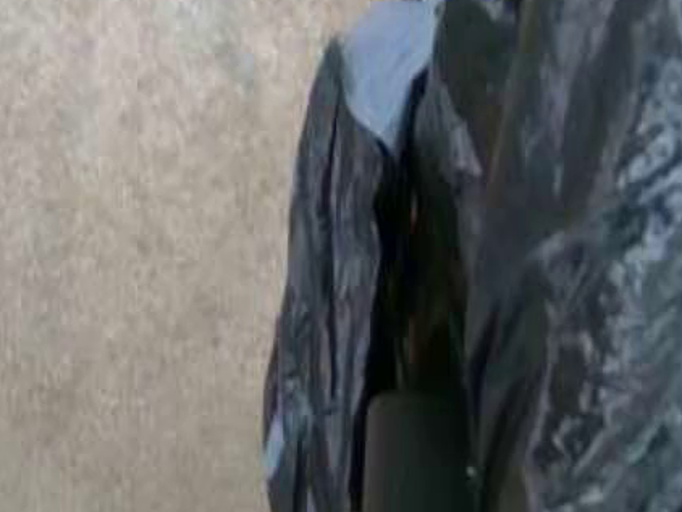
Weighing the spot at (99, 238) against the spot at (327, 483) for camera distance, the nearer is the spot at (327, 483).
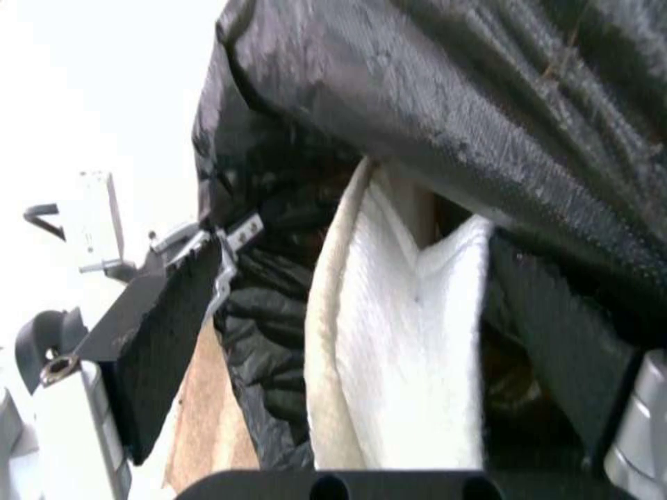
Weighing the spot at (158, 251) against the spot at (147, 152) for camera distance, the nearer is the spot at (158, 251).
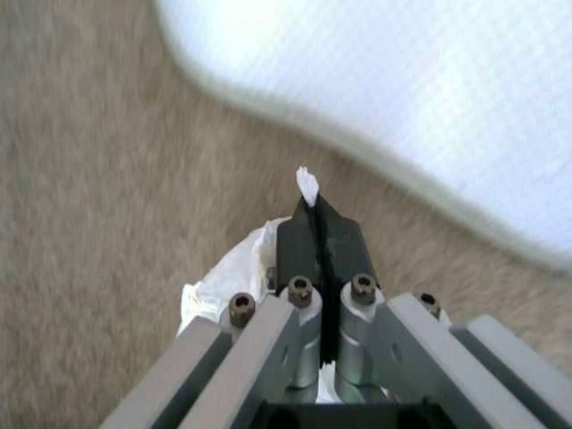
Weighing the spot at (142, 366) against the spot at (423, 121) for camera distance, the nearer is the spot at (423, 121).
